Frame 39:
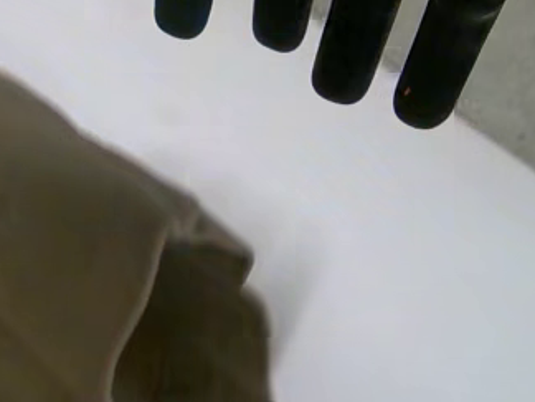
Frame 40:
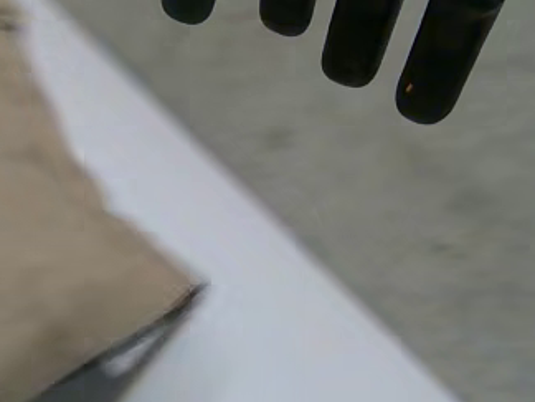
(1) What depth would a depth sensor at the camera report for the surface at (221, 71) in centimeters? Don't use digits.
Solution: seventy-three centimetres
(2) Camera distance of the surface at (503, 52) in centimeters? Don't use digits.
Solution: sixty-four centimetres
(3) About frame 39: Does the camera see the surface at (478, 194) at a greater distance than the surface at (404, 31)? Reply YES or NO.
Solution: NO
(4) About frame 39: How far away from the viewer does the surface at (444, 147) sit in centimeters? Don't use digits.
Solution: fifty-five centimetres
